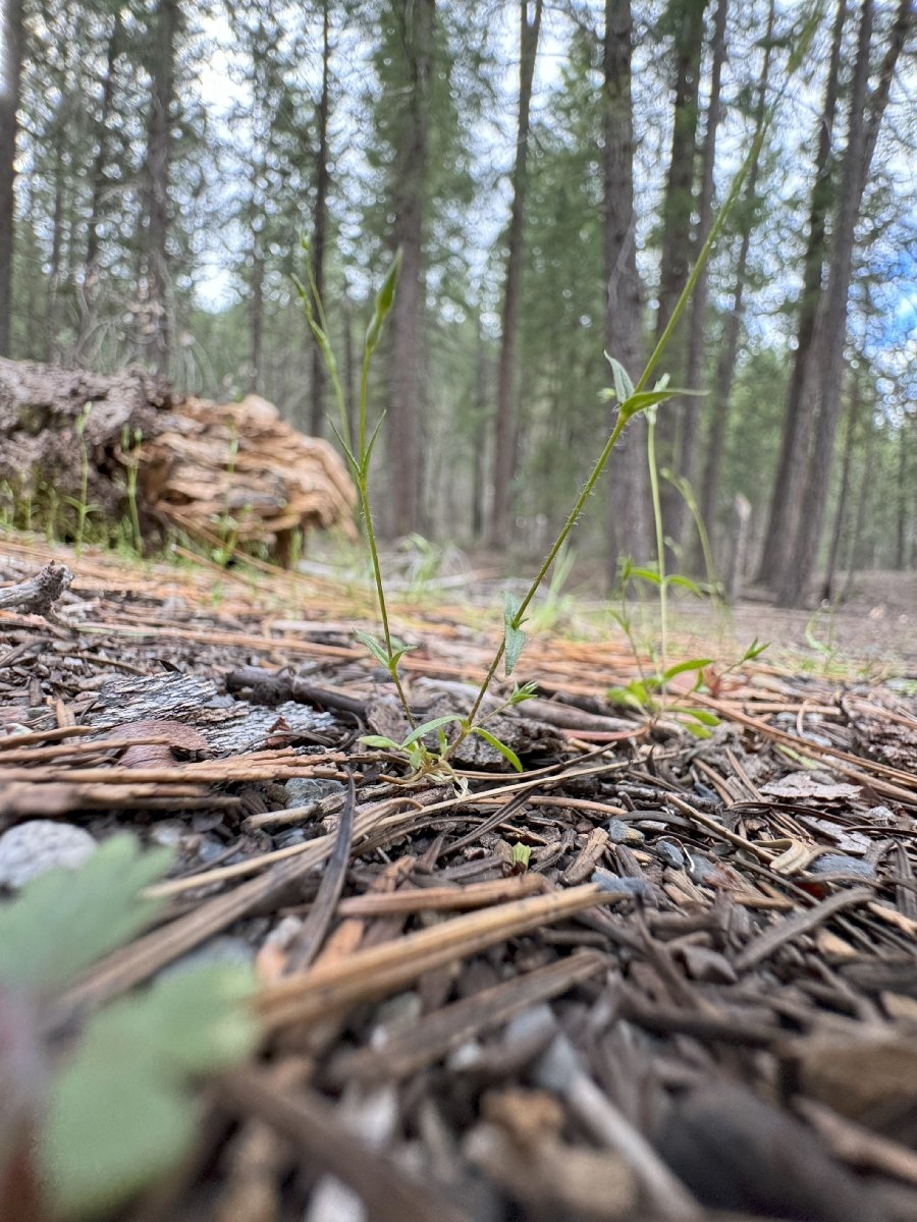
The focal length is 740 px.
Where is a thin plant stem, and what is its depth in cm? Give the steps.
Location: (659, 543)
Endpoints: (652, 408), (664, 697)
Size in pixels = √((664 − 652)² + (697 − 408)²) = 289 px
Actual size ≈ 7.2 cm
Depth = focal length × actual size ÷ size in pixels = 740 × 7.2 ÷ 289 = 18.4 cm
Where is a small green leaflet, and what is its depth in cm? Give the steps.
Location: (141, 1087)
Endpoints: (55, 1216), (226, 966)
Size in pixels = √((226 − 55)² + (1216 − 966)²) = 303 px
Actual size ≈ 2.3 cm
Depth = focal length × actual size ÷ size in pixels = 740 × 2.3 ÷ 303 = 5.6 cm
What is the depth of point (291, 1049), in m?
0.065
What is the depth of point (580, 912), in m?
0.091
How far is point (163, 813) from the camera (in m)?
0.101
